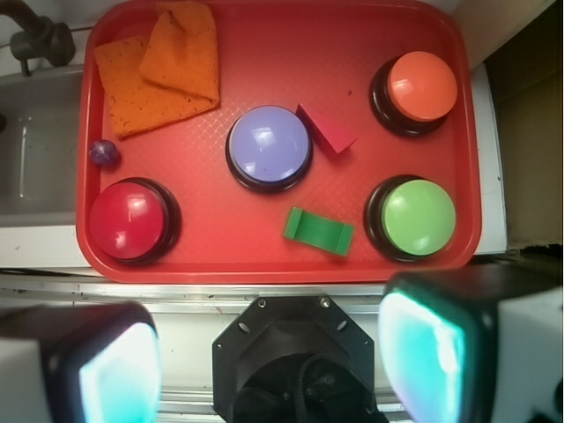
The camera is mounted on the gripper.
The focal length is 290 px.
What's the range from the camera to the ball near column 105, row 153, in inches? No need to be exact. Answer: 11
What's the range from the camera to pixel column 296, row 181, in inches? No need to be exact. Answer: 11
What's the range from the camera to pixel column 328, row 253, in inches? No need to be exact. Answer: 11
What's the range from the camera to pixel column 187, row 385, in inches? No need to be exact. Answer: 11
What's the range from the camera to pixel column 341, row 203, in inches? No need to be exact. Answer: 11
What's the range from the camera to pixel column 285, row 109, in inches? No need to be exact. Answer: 11
